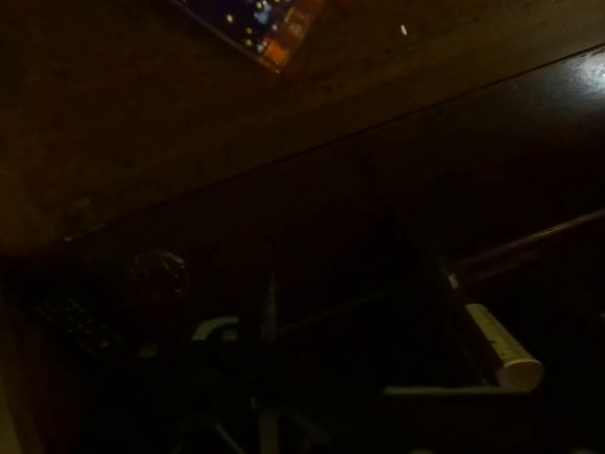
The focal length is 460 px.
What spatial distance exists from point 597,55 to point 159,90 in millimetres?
418

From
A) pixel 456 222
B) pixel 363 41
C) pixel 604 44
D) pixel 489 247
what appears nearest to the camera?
pixel 363 41

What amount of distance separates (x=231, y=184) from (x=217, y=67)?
0.11 metres

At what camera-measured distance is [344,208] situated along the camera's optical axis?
1.630 ft

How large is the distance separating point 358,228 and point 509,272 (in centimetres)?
23.1

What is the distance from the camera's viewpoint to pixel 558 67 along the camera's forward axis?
448mm

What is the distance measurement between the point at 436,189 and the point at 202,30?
288mm

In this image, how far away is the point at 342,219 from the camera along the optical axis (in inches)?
19.88

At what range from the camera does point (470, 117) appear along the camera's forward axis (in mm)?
462

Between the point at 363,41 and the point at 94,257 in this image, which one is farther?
the point at 94,257

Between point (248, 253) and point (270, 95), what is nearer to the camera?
point (270, 95)

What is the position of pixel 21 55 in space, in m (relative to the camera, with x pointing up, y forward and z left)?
(0.130, 0.357, 0.213)

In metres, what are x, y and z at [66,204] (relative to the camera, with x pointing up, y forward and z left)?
(0.021, 0.432, 0.217)

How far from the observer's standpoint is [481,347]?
0.35 metres

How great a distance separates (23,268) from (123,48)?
24.2 cm

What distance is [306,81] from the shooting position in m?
0.41

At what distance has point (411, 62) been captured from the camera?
1.372 feet

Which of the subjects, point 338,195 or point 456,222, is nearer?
point 338,195

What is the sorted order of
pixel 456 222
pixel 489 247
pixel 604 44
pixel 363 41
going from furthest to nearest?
1. pixel 489 247
2. pixel 456 222
3. pixel 604 44
4. pixel 363 41

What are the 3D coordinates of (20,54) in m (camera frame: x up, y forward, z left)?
(0.131, 0.357, 0.214)

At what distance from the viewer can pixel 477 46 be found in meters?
0.42

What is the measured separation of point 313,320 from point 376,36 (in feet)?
1.11

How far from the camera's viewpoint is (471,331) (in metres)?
0.36
